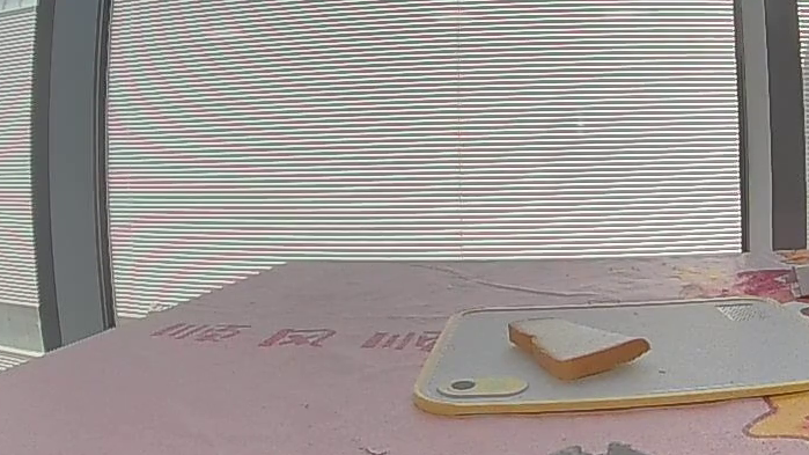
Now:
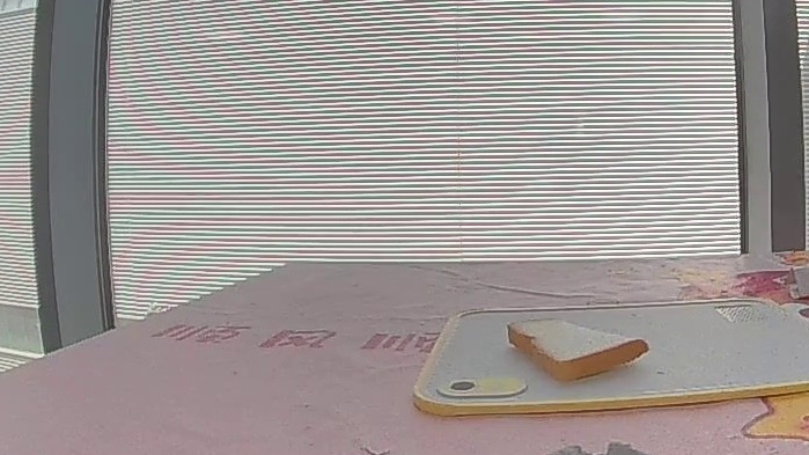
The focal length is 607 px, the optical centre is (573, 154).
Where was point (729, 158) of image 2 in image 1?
[731, 153]
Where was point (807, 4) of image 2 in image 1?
[808, 3]
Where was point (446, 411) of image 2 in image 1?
[446, 410]
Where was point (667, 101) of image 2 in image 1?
[669, 96]
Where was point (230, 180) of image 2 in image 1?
[231, 178]
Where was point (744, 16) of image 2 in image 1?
[745, 14]
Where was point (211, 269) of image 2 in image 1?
[211, 268]
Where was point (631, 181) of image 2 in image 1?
[632, 179]
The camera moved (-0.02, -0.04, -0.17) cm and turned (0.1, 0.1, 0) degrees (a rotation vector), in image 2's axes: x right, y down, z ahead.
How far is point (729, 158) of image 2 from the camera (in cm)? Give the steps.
Match in image 1: (731, 153)
Lens distortion: small
With the camera's turn undone = (731, 153) rotated by (-0.1, -0.1, 0) degrees = (730, 154)
Disparity in y = 154 - 158 = -4 px, too small to triangulate
Depth by eye: about 113.7 cm
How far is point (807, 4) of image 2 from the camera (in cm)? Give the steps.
Match in image 1: (808, 3)
Lens distortion: too large to triangulate
Depth by eye: about 110.3 cm
